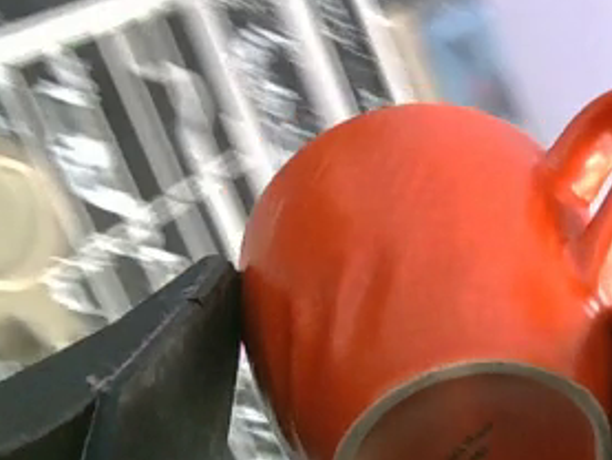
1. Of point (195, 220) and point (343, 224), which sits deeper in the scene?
point (195, 220)
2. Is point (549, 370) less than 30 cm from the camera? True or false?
True.
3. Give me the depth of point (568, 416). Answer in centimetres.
11.0
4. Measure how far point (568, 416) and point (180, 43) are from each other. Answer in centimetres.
39.6
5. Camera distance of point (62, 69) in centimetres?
41.5
